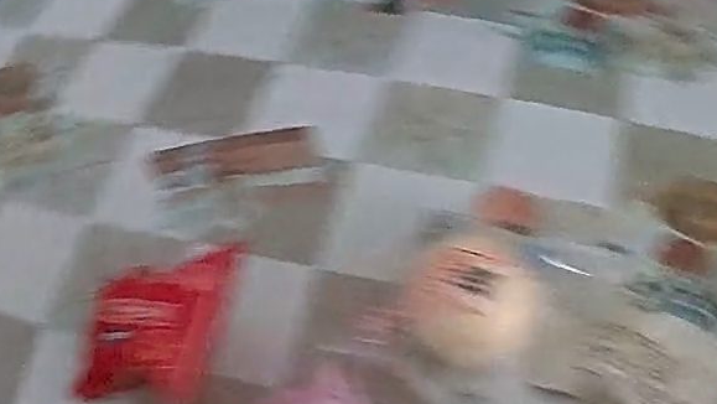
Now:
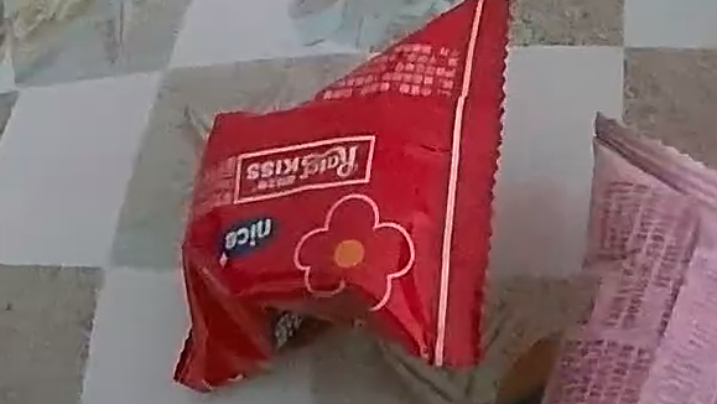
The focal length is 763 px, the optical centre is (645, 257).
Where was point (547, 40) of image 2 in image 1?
[276, 257]
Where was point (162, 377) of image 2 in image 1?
[63, 390]
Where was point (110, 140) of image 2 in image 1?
[53, 253]
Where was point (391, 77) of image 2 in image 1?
[185, 278]
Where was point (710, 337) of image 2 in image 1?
out of view
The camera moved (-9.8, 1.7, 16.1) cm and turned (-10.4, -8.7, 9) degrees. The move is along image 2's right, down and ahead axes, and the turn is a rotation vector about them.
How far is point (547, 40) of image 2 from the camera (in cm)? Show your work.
In image 1: (276, 257)
Lens distortion: too large to triangulate
Depth by eye ≈ 18.7 cm
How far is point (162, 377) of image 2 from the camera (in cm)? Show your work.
In image 1: (63, 390)
Lens distortion: too large to triangulate
Depth by eye ≈ 15.1 cm
